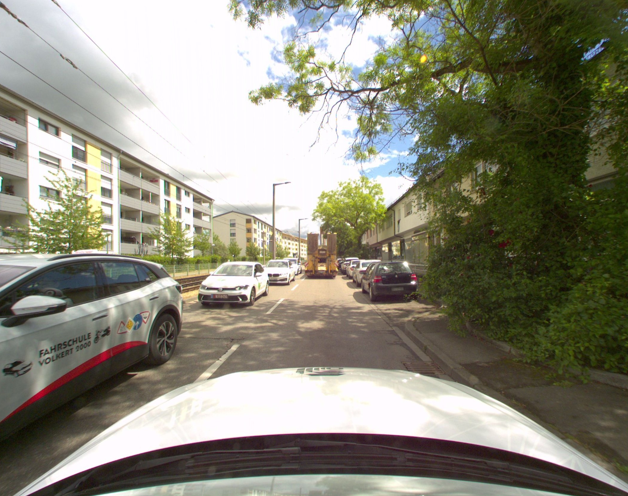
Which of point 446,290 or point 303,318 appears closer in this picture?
point 446,290

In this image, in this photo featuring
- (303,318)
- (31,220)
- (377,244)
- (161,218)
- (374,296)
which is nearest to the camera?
(303,318)

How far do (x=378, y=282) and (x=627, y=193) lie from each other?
678 cm

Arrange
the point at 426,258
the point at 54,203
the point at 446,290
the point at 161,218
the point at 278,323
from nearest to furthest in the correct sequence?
the point at 446,290 < the point at 426,258 < the point at 278,323 < the point at 54,203 < the point at 161,218

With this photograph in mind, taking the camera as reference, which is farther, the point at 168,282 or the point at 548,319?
the point at 168,282

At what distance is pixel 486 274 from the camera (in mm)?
5042

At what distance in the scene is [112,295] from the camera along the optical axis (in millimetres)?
3315

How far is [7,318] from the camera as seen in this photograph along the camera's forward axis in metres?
2.21

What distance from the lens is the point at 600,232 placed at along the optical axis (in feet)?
12.9

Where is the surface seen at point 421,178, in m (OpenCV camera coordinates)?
(2.09, -1.33, 5.66)

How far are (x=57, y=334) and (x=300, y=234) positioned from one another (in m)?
58.2

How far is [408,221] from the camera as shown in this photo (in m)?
25.2

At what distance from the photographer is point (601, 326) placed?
123 inches

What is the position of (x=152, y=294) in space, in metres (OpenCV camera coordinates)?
(-2.24, 0.64, 3.99)

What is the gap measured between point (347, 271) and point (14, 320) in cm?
2296

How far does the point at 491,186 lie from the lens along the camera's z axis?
204 inches

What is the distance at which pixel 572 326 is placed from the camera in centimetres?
333

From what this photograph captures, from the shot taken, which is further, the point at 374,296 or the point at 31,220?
the point at 31,220

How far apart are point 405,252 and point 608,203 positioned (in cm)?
2643

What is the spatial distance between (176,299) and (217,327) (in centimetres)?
208

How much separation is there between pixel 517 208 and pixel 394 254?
30.5 m

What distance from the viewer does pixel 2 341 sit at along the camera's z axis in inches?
82.1

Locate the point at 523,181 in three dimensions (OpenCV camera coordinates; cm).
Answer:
(314, -98, 433)
